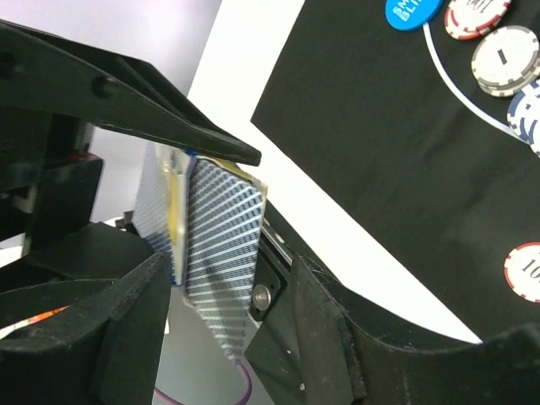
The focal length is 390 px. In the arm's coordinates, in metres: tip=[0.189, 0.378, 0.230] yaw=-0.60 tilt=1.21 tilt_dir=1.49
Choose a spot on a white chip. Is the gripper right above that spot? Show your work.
White chip: pixel (532, 262)
Where the gripper would land: (230, 263)
Gap right in the image ≈ 0.035 m
Gap up in the image ≈ -0.003 m
Image right, in the arm's axes = (cos(yaw), sin(yaw)) = (cos(-0.60), sin(-0.60)) = (0.825, -0.565)
Image up, in the arm's axes = (-sin(yaw), cos(yaw)) = (0.565, 0.825)
Move = gap right * image right + gap up * image up = 0.035 * (0.825, -0.565) + (-0.003) * (0.565, 0.825) = (0.027, -0.022) m
Target = tip + move = (0.189, 0.378) + (0.027, -0.022) = (0.216, 0.356) m
Distance to move = sqrt(0.027^2 + (-0.022)^2) = 0.035 m
Lined up (within 0.02 m)? 0.035 >= 0.02, so no
